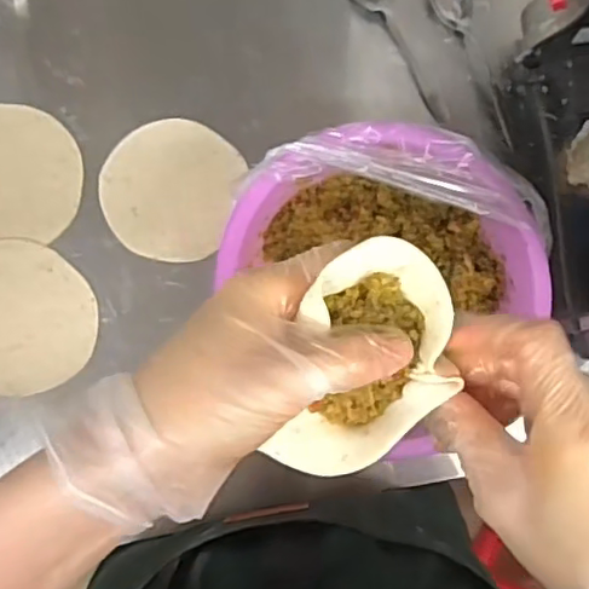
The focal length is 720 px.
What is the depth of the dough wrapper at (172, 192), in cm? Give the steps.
Edge pixels: (98, 174), (246, 174)
True span ≈ 13.5 cm
Span in pixels = 246 - 98 = 148 px
Distance = focal length · true span / span in pixels = 720 · 13.5 / 148 = 65.7 cm
